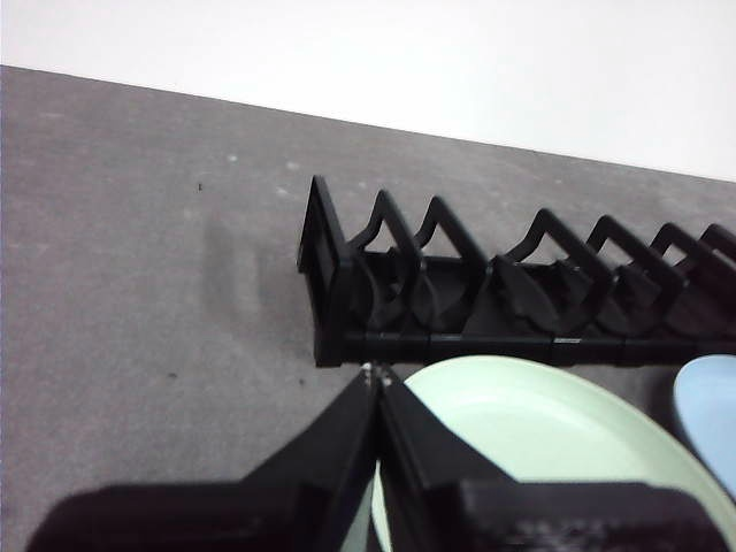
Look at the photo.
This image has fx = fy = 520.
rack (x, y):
(332,276)
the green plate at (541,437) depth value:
31.8 cm.
